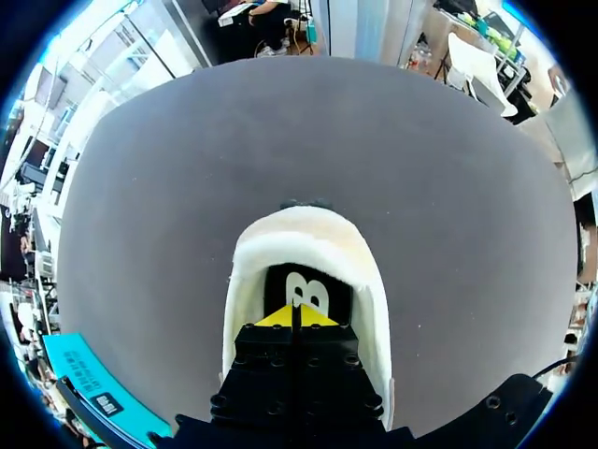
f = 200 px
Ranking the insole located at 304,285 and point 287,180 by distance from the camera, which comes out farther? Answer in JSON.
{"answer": "point 287,180"}
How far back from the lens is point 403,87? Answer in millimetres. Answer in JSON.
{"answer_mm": 201}
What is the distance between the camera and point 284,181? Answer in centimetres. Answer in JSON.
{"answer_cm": 19.2}
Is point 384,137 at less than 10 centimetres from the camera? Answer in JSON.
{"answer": false}
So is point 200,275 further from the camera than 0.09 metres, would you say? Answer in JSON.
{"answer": true}
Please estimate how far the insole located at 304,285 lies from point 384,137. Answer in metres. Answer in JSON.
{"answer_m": 0.179}
